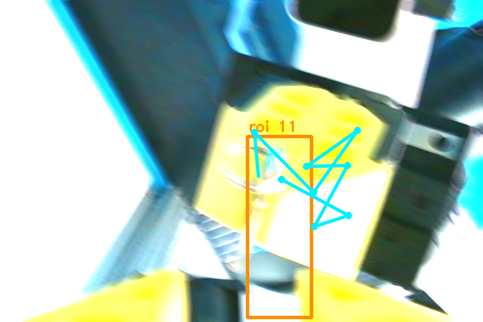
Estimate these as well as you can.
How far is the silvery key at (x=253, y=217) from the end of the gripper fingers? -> 1.7 cm
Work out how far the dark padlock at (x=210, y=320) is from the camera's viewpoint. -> 38.3 cm
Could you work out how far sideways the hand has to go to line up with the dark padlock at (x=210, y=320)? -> 2.7 cm to the left
